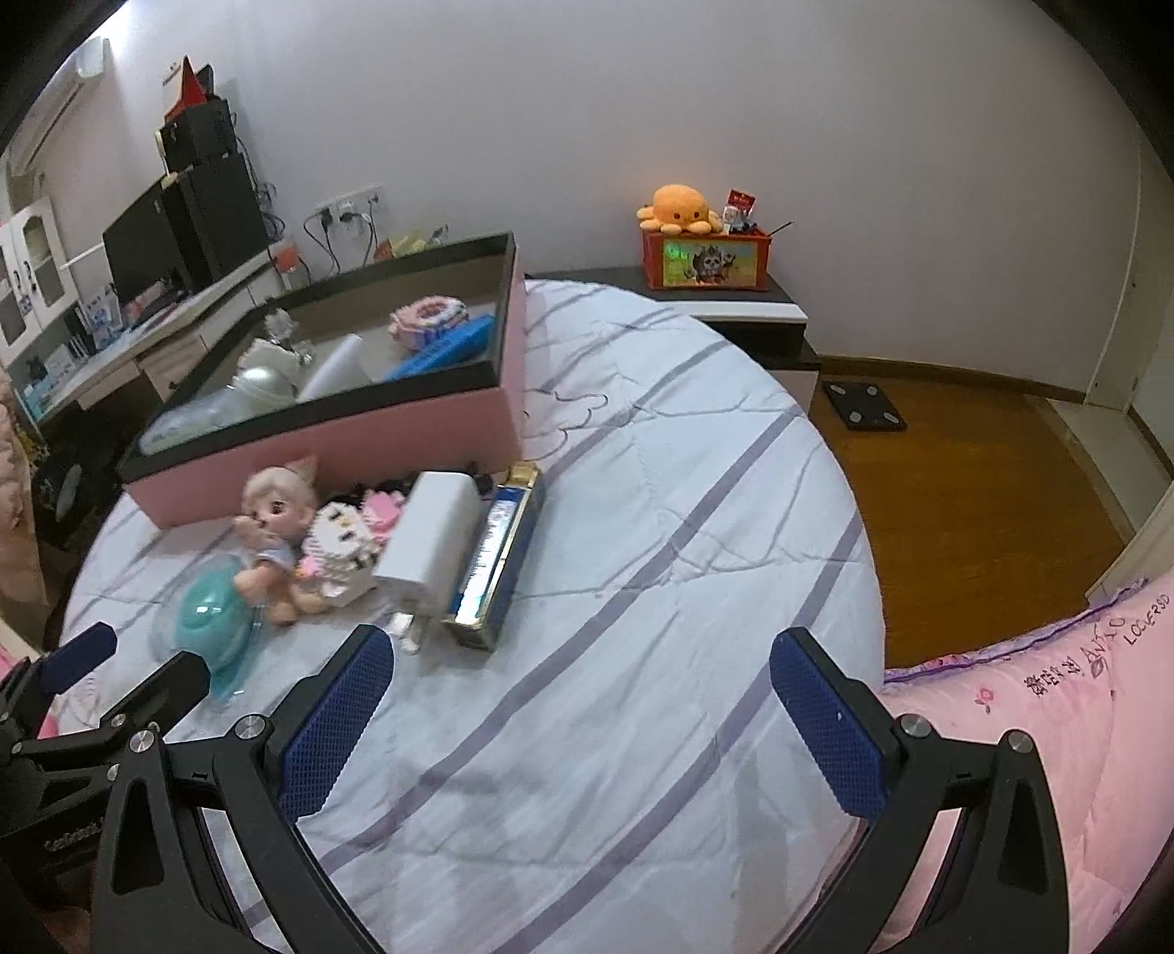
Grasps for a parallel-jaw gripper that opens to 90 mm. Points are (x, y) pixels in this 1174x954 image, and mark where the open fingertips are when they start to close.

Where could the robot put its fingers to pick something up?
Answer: [[367, 576], [550, 633]]

